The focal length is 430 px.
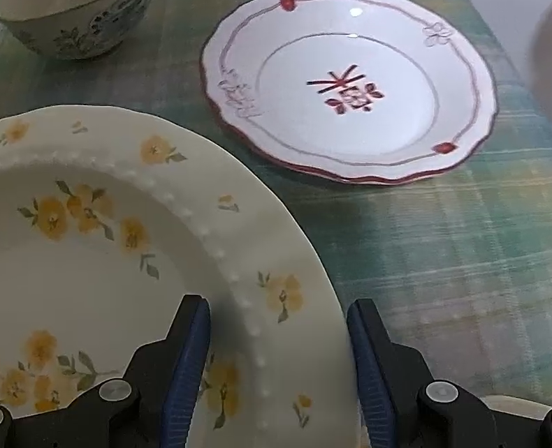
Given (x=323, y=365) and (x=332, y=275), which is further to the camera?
(x=332, y=275)

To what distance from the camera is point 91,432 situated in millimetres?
68

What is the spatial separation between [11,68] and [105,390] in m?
0.32

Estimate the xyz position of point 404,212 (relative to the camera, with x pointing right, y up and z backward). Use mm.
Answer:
(68, 6, -223)

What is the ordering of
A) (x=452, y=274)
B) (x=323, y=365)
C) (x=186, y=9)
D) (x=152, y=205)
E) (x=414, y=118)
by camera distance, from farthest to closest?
(x=186, y=9) → (x=414, y=118) → (x=452, y=274) → (x=152, y=205) → (x=323, y=365)

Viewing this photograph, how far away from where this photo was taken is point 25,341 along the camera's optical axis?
140 millimetres

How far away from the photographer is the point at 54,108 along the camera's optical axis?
0.15 meters

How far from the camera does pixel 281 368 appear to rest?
114 millimetres

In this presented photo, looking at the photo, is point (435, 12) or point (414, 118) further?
point (435, 12)

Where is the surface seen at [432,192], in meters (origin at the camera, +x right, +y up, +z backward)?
(0.087, 0.017, -0.229)

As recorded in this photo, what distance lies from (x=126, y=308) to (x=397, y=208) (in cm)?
14.8

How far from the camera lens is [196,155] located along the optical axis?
0.465ft

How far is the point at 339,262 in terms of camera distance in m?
0.21

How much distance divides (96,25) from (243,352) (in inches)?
8.60

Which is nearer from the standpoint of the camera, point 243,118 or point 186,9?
point 243,118

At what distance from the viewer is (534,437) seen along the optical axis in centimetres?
6.9

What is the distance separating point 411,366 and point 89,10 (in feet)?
0.81

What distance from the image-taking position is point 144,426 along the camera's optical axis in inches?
2.96

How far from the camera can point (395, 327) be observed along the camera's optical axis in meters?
0.19

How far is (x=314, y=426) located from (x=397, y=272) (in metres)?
0.12

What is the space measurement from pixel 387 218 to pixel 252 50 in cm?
13.6

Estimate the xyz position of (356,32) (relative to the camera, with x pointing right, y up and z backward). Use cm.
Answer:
(5.8, 13.7, -28.3)

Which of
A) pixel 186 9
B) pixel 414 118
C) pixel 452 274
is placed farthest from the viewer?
pixel 186 9
